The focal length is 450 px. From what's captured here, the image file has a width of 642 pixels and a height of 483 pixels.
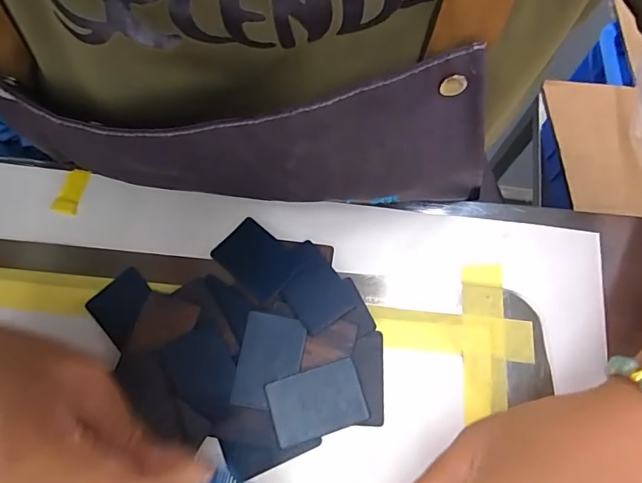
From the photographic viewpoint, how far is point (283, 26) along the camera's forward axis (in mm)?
191

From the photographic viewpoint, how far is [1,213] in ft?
0.963

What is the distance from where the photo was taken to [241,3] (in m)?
0.185

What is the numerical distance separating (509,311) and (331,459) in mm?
135

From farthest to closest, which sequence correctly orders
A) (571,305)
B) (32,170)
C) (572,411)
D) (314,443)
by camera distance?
(32,170), (571,305), (314,443), (572,411)

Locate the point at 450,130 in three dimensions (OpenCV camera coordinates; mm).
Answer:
(64, -54, 224)

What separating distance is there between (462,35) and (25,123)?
22.1 centimetres

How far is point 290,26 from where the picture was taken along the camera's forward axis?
19.1cm

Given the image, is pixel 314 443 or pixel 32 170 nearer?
pixel 314 443

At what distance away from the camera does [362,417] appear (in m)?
0.251

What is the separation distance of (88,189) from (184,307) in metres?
0.107

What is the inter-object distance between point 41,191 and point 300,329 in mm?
193

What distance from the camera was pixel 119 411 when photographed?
0.631ft

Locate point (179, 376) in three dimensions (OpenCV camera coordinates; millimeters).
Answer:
(-79, 75, 253)

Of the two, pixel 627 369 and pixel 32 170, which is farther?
pixel 32 170

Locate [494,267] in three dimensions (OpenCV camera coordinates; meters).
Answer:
(0.106, 0.016, 0.278)

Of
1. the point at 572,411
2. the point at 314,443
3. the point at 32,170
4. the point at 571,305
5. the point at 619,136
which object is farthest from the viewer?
the point at 619,136

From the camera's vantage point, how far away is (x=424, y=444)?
252 millimetres

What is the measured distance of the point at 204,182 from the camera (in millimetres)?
245

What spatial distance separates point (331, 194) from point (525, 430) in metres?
0.146

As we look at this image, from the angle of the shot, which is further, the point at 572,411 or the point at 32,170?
the point at 32,170

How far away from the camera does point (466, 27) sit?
19.3cm

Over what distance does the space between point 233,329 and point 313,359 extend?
4.9 cm
